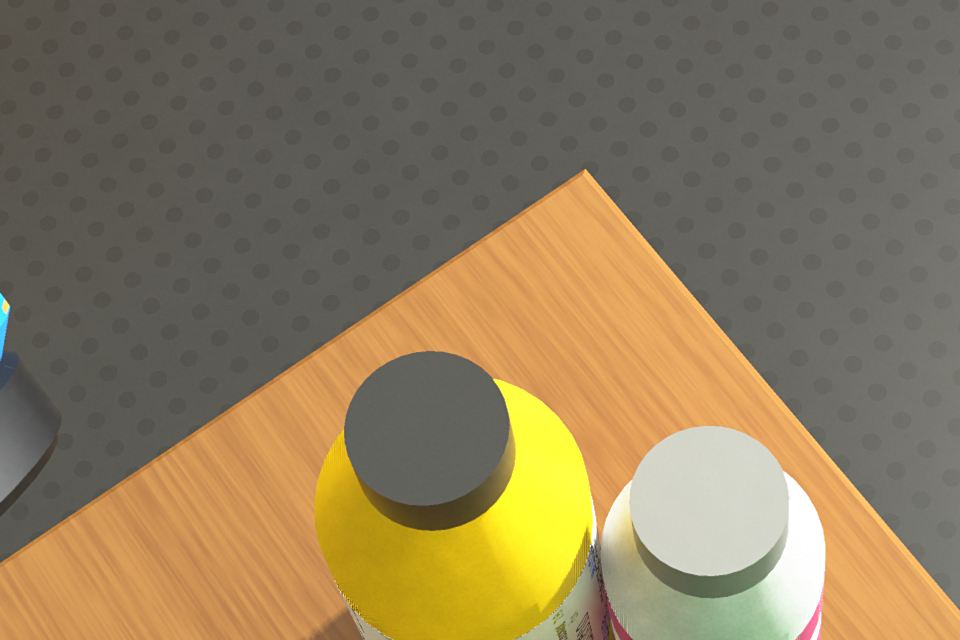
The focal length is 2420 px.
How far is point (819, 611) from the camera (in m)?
0.490
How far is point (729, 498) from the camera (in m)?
0.453
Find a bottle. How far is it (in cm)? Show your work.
Location: (713, 545)
Edge pixels: (603, 533), (822, 533)
Apparent size = 822 - 603 = 219 px
Real size ≈ 4.3 cm
Depth = focal length × real size / apparent size = 2420 × 4.3 / 219 = 47.5 cm
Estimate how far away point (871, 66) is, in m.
1.412
